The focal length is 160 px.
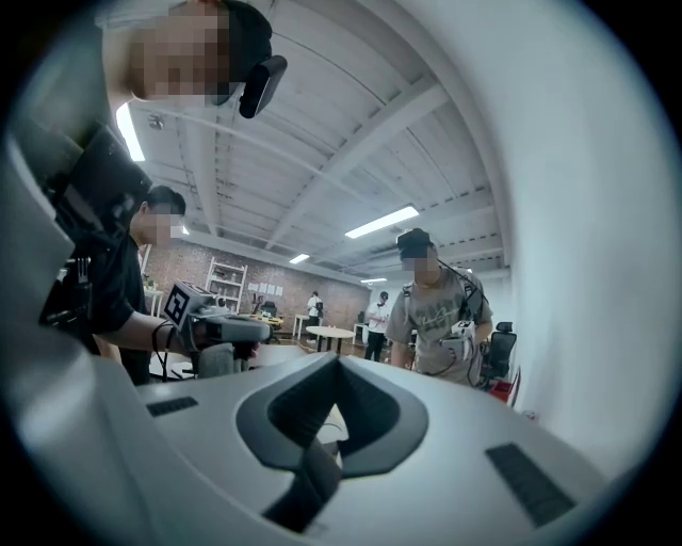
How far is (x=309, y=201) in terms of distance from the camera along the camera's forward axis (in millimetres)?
2555

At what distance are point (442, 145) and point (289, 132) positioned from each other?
1852 millimetres

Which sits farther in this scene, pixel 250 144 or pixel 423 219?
pixel 423 219

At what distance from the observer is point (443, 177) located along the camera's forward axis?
1.915 metres

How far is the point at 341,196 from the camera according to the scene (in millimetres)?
2642

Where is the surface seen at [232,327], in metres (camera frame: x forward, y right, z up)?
(0.204, -0.157, -0.085)

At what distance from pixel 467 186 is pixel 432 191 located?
1.888 feet

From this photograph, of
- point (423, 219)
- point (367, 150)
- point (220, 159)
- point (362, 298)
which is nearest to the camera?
point (367, 150)

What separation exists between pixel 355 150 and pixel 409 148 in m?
0.733

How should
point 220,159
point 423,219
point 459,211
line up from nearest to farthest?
point 220,159, point 459,211, point 423,219

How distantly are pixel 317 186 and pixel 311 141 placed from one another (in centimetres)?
65.0

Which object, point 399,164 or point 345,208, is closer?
point 399,164

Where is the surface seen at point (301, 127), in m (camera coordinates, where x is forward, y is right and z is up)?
(1.443, -0.434, 1.634)

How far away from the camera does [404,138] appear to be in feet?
4.856

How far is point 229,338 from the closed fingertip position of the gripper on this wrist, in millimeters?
188

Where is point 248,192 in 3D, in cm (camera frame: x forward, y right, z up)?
(260.9, -169.7, 146.8)

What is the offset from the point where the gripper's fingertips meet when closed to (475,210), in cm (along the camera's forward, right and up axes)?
(190.4, 218.8, 100.9)

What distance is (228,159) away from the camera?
183.6 centimetres

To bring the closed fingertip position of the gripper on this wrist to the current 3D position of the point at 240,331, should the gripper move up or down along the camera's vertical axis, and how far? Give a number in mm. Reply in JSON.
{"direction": "down", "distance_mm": 38}

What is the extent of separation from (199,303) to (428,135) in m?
2.364

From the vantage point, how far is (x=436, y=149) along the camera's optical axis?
153.2 centimetres

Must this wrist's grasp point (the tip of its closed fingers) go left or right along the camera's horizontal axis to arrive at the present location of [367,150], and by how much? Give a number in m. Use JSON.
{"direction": "right", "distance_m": 0.309}

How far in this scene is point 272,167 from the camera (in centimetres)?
208.6

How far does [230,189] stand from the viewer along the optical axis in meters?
2.483

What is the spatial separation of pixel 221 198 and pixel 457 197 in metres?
4.496

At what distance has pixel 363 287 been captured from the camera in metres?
5.526

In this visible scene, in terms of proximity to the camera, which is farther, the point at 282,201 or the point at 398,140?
the point at 282,201
